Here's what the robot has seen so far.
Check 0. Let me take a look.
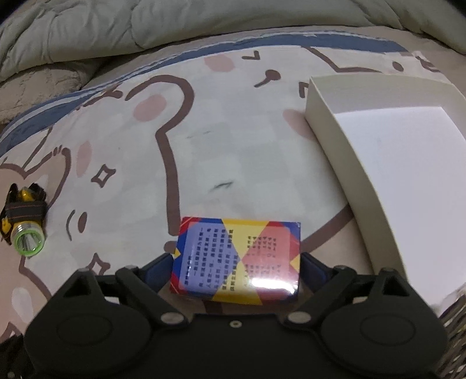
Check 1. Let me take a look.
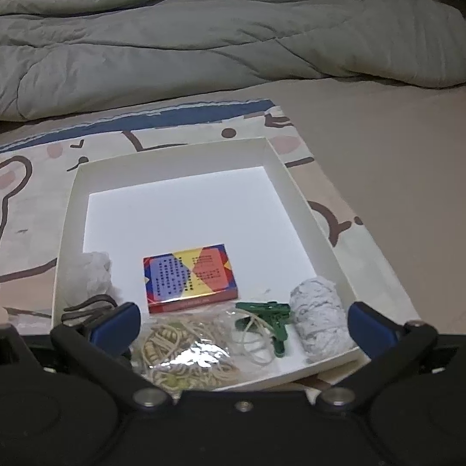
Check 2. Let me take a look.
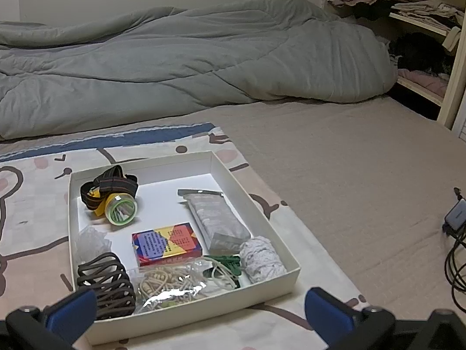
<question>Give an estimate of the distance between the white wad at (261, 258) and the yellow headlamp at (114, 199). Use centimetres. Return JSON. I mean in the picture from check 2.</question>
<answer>{"result_cm": 23.7}</answer>
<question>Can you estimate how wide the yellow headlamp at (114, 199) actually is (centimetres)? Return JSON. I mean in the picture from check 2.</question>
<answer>{"result_cm": 8.5}</answer>
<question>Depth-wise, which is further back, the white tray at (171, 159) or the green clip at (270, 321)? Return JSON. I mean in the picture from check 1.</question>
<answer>{"result": "white tray"}</answer>
